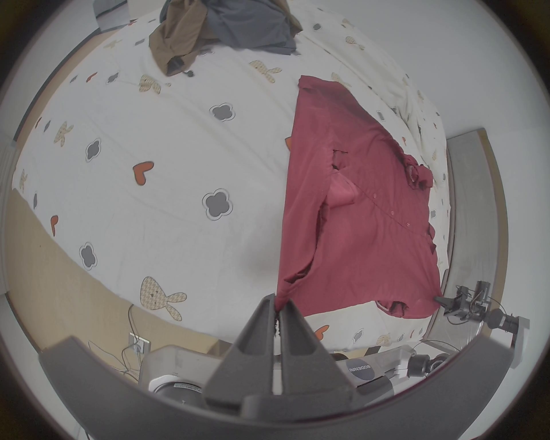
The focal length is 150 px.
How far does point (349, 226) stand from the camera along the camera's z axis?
0.856ft

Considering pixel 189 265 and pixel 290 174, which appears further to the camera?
pixel 290 174

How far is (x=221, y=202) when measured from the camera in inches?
8.66

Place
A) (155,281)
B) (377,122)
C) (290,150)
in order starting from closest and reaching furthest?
(155,281) < (290,150) < (377,122)

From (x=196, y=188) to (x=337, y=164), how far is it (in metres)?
0.255

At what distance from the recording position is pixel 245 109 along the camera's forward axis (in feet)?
0.772

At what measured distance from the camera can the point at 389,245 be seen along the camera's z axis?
1.010 feet

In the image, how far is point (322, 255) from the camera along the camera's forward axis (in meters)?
0.239

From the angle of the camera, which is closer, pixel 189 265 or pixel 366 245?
pixel 189 265

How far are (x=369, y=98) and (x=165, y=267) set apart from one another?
717 millimetres

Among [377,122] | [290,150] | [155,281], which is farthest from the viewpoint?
[377,122]

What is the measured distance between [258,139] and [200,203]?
5.76 inches

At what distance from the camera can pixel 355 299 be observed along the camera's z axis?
0.902 ft

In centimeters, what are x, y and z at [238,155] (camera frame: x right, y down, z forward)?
(-6.0, -10.8, 22.8)

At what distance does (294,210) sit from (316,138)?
15.4 centimetres

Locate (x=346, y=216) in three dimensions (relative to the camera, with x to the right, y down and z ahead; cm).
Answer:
(13.4, -0.7, 26.2)

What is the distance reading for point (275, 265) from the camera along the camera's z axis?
0.790 feet

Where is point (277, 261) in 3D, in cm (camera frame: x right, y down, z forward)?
(0.4, 6.7, 24.2)

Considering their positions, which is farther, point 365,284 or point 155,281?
point 365,284

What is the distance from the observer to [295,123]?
0.850ft

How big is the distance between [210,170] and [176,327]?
0.268 metres

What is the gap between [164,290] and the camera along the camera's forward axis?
18.8 centimetres

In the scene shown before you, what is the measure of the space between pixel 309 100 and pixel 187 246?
0.377 m
